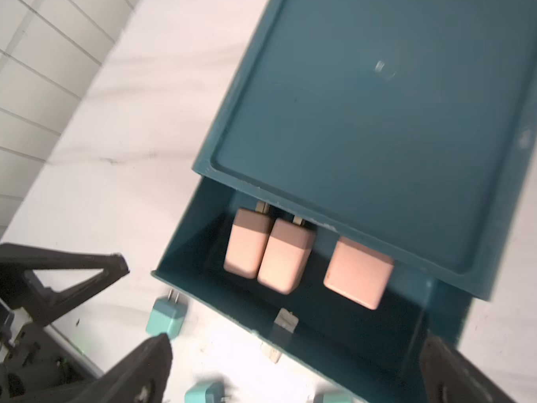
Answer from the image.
Check whether the teal plug @ (x=168, y=313) sits less than 20 cm away from the jaw tips.
No
